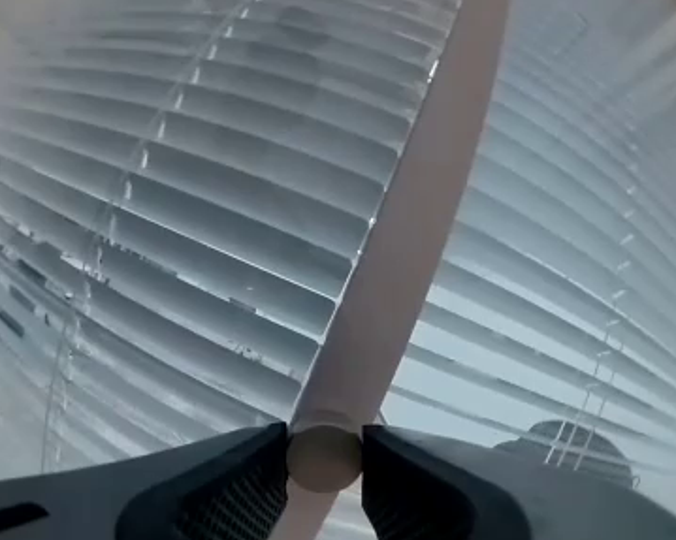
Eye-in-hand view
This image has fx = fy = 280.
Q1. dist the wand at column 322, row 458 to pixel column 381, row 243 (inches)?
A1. I get 3.5 inches.

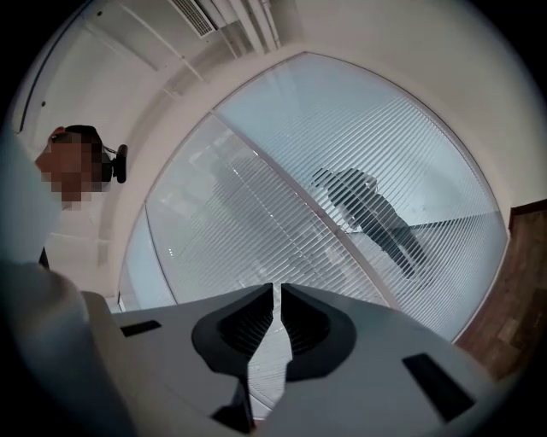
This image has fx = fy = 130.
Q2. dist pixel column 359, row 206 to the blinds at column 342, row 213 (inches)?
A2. I get 2.4 inches.

